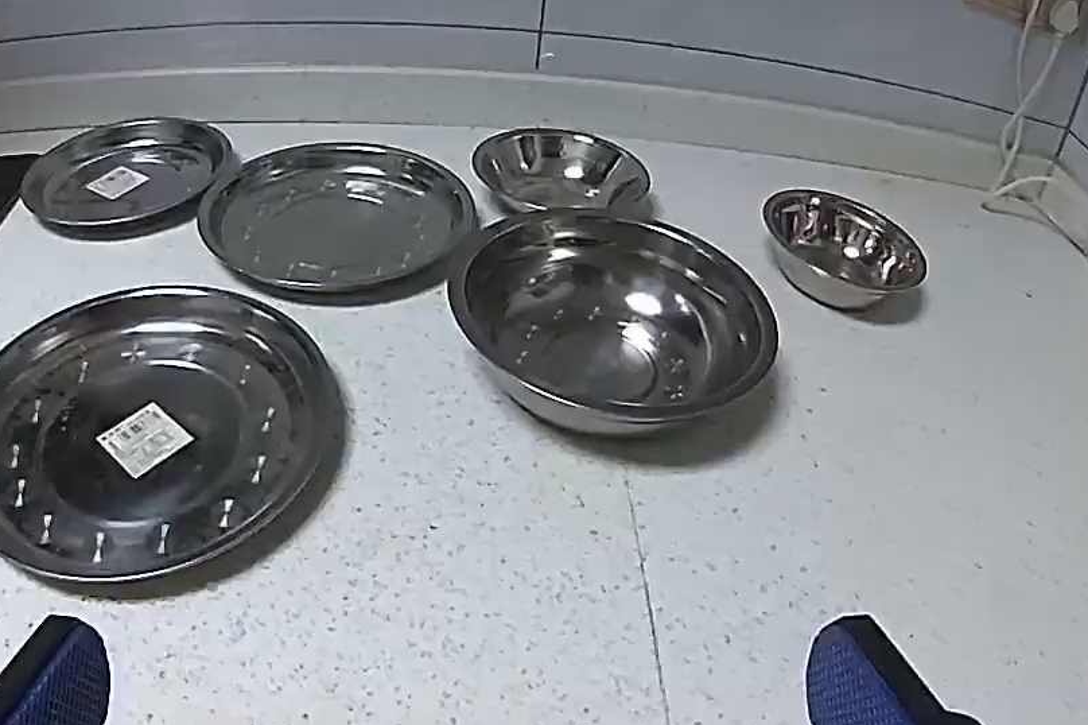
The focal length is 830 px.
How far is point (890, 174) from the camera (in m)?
0.689
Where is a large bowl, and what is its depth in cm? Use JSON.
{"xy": [605, 322], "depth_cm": 48.7}
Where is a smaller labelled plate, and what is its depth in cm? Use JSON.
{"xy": [313, 218], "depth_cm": 56.0}
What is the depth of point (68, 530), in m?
0.355
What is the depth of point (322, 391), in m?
0.423
